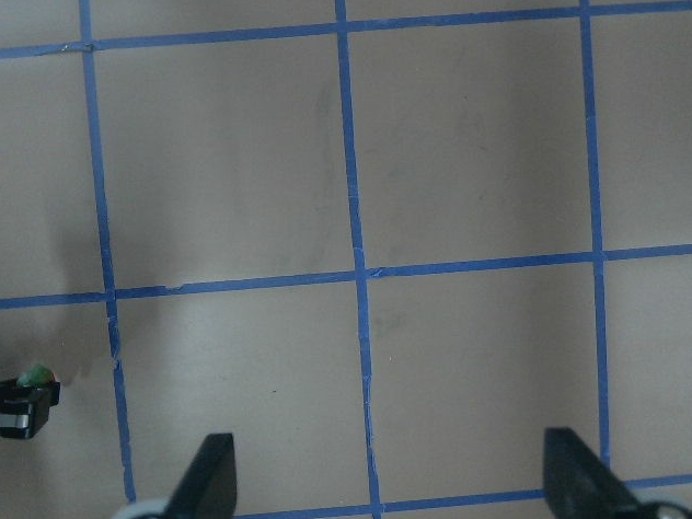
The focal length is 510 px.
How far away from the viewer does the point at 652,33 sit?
49.2 cm

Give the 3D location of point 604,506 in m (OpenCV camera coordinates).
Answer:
(0.057, 0.054, 0.110)

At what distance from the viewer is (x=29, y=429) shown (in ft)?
1.28

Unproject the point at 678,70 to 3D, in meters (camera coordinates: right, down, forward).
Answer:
(0.326, -0.185, 0.495)

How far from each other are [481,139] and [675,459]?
38.1cm

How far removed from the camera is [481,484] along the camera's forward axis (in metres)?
0.51

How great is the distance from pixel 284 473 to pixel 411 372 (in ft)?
0.53

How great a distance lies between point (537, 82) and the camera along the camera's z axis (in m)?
0.49

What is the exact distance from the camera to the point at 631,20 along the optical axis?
1.611 feet

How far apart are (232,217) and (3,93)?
0.25 meters

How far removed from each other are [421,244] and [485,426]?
0.636 ft

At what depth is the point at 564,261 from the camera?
502 millimetres

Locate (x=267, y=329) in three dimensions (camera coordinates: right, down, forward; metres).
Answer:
(-0.077, 0.068, 0.499)

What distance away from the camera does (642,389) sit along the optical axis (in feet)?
1.67

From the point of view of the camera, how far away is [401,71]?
1.604 ft

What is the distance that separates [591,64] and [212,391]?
1.605 feet

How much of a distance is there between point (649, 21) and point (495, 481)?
1.572ft

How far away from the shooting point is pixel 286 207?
493 mm
